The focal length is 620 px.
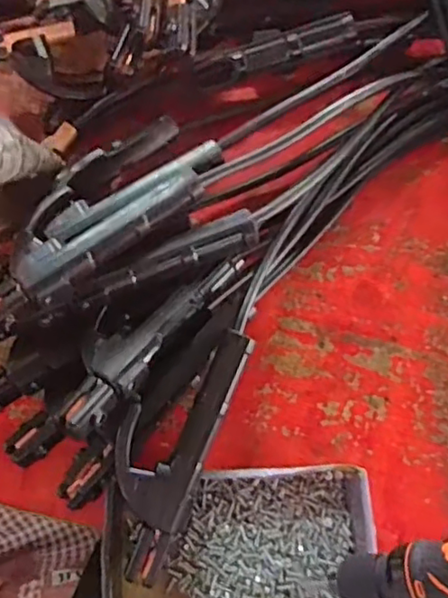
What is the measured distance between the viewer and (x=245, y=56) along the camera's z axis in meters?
0.577

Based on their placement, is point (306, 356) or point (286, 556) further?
point (306, 356)

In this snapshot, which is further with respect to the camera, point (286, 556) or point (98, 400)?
point (286, 556)

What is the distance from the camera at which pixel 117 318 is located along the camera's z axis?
1.670 ft

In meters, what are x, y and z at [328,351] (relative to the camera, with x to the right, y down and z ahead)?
(0.093, 0.047, 0.559)

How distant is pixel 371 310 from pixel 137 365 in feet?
0.768

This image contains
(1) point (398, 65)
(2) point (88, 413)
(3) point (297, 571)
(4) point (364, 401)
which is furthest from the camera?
(1) point (398, 65)

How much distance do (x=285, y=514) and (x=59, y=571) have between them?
0.696 ft

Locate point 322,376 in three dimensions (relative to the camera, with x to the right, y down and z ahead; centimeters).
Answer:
(8.6, 6.9, 55.3)

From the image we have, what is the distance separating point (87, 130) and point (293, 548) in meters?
0.409

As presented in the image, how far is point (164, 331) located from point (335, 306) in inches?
6.99

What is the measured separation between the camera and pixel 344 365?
21.92 inches

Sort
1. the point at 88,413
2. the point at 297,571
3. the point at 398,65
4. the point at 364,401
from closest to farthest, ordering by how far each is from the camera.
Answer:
the point at 88,413
the point at 297,571
the point at 364,401
the point at 398,65

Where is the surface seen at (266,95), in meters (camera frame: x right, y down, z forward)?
(0.041, -0.199, 0.622)

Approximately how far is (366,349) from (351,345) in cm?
1.4

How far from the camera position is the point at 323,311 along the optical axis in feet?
1.871

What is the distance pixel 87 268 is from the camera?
460 millimetres

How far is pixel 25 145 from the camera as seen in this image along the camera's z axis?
1.555 ft

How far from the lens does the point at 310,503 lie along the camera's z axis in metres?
0.508

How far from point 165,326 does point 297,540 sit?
205 mm

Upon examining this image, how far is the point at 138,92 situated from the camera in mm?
598

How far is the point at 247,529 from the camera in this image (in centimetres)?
50.1
